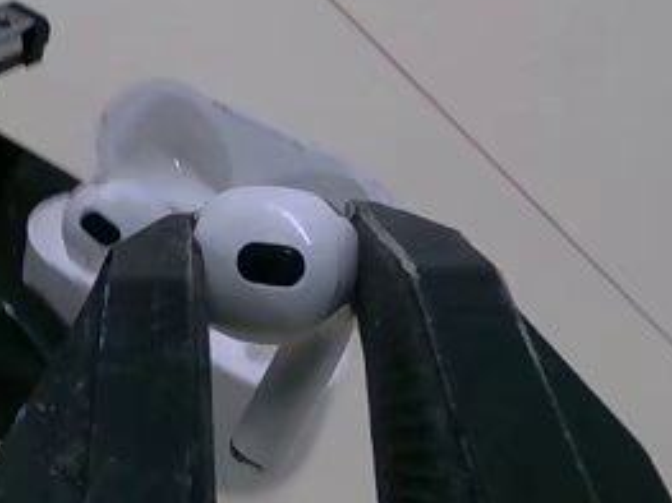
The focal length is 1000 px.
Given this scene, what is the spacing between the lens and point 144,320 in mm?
77

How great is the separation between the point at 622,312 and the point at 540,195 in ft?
0.20

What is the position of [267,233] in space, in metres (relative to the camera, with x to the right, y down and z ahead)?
(-0.007, -0.002, 0.098)

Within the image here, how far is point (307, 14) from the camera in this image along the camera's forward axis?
18.70 inches

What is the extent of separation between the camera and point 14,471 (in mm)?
66

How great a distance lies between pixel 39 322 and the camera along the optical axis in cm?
14.0

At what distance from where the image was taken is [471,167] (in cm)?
41.5

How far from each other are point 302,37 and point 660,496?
40.6 cm

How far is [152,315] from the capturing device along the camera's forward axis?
7.7 cm

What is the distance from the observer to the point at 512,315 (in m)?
0.08

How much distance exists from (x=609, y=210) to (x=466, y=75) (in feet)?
0.32

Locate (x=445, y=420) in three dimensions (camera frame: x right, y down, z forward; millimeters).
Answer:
(7, 11, 70)

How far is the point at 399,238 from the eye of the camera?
0.303 ft

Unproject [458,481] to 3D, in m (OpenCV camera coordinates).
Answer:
(0.008, 0.014, 0.067)

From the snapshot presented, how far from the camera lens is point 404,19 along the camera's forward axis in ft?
1.63

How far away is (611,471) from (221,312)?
1.64 inches
